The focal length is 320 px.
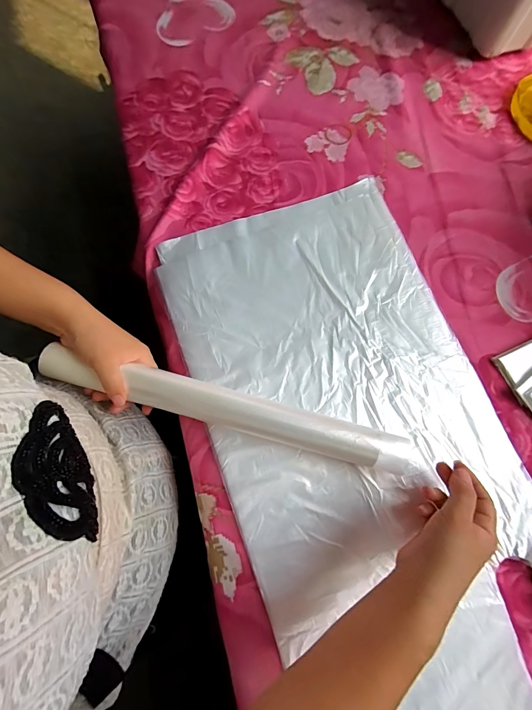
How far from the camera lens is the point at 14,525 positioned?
19.4cm

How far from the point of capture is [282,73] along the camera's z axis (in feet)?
1.61

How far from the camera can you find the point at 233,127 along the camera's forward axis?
456mm

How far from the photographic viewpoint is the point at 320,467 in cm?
35.2

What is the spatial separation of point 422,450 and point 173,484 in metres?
0.29

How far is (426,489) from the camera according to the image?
1.064 feet

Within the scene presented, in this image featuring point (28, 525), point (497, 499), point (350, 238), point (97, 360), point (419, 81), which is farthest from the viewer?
point (419, 81)

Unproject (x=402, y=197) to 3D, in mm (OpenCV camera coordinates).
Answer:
(191, -219, 446)

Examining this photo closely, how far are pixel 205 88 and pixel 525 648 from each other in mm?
790

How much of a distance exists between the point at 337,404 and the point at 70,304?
0.30m

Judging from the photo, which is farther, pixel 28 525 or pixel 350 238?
pixel 350 238

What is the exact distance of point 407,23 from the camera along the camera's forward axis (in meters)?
0.51

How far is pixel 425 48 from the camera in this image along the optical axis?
0.50 meters

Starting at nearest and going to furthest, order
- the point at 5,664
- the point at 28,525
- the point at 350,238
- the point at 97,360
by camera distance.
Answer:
the point at 5,664
the point at 28,525
the point at 97,360
the point at 350,238

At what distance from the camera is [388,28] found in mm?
508

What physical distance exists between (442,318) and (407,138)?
0.925 feet

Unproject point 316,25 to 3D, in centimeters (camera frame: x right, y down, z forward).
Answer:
(8.1, -53.2, 51.5)

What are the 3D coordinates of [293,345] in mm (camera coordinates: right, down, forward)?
(33, -12, 384)

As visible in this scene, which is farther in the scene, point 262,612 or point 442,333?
point 442,333

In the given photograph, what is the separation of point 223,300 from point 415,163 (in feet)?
1.13

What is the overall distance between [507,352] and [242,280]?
33.1 centimetres

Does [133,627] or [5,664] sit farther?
[133,627]

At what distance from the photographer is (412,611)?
23.5cm
